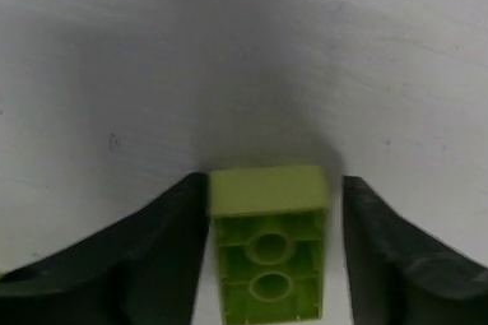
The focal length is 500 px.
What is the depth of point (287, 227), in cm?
14.0
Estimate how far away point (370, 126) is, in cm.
14.8
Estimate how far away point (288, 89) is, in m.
0.14
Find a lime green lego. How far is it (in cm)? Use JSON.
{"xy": [268, 210], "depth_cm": 13.3}
